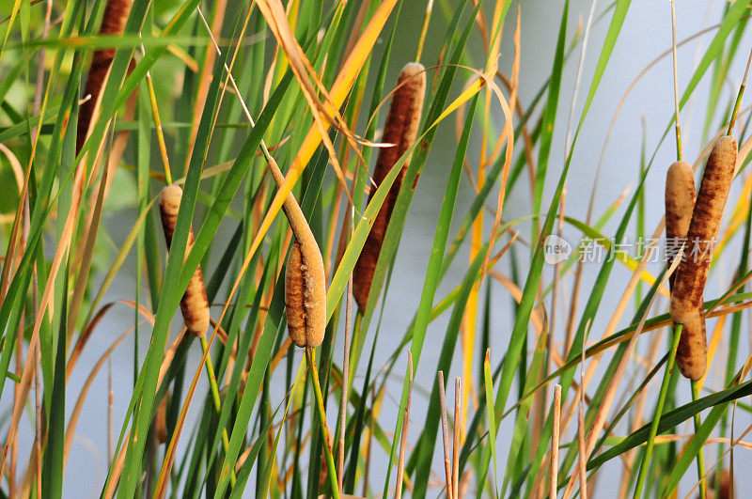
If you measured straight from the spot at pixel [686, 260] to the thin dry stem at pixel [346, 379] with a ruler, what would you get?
9.9 in
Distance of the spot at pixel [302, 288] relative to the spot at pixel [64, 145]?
8.3 in
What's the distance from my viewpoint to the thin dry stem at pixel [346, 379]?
27.0 in
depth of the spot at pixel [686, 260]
26.4 in
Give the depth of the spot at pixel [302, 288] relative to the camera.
24.0 in
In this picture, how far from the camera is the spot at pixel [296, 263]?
23.7 in
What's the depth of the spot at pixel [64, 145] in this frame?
26.8 in
